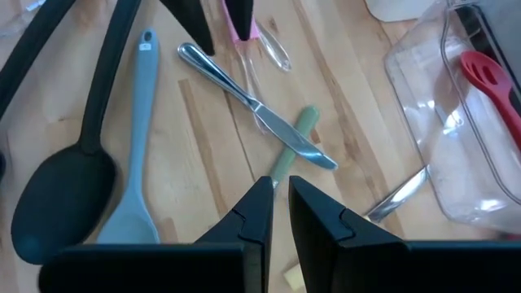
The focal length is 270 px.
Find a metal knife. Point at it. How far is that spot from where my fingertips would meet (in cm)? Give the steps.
Where the fingertips would meet: pixel (284, 189), depth ≈ 10.9 cm
Metal knife: pixel (192, 55), depth ≈ 29.0 cm
Ahead = object depth - fingertip depth = 29.0 - 10.9 = 18.1 cm
Right of the fingertips ≈ -8.3 cm
Down from the fingertips ≈ -11.6 cm
Total distance = √(ahead² + right² + down²) = √(18.1² + (-8.3)² + (-11.6)²) = 23.0 cm
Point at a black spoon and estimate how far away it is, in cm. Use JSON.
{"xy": [63, 199], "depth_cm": 22.5}
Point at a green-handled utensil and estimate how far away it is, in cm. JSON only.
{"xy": [310, 115], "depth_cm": 30.1}
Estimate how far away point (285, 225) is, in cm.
27.4
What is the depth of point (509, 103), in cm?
29.5
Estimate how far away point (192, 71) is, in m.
0.291
